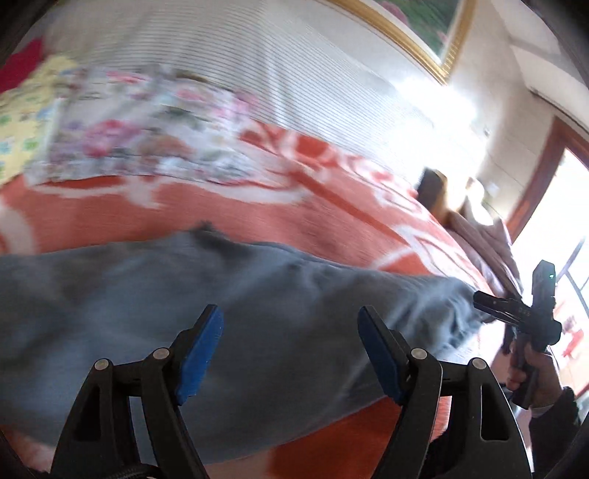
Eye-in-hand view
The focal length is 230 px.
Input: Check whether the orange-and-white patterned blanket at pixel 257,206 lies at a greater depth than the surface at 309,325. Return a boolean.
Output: True
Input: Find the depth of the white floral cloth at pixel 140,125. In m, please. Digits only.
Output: 0.281
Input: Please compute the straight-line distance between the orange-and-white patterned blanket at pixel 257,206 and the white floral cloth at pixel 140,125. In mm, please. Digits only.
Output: 258
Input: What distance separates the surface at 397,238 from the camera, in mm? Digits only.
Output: 462
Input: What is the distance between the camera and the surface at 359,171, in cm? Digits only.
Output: 70.8
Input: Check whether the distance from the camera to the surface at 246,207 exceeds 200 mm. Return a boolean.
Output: True
